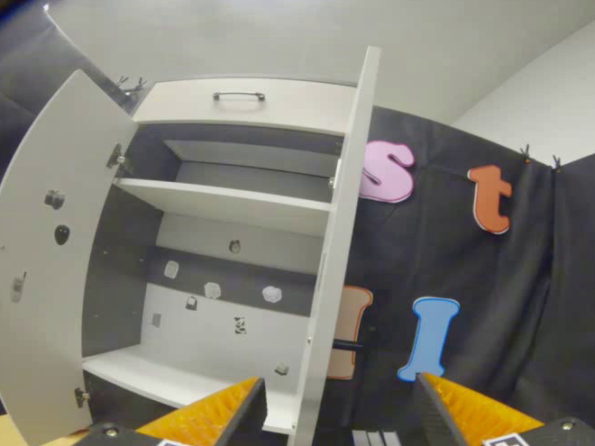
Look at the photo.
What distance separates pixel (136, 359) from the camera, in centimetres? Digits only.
55.5

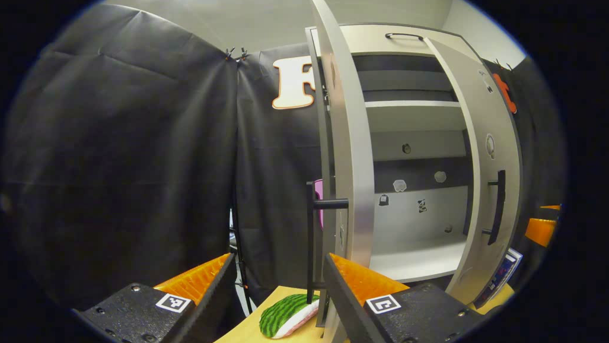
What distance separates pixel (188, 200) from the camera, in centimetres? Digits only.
49.5

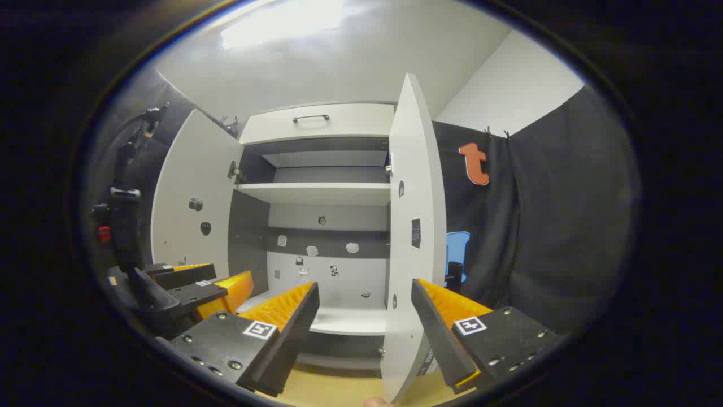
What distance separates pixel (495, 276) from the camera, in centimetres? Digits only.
62.4

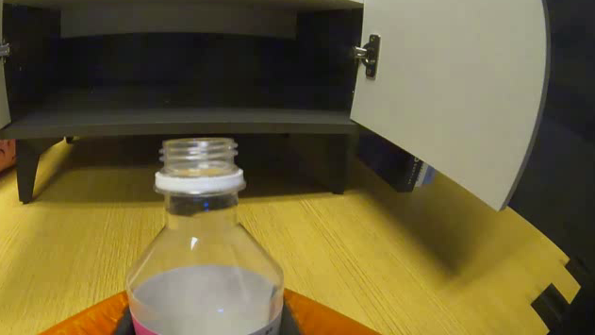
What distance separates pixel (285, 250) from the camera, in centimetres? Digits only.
31.3

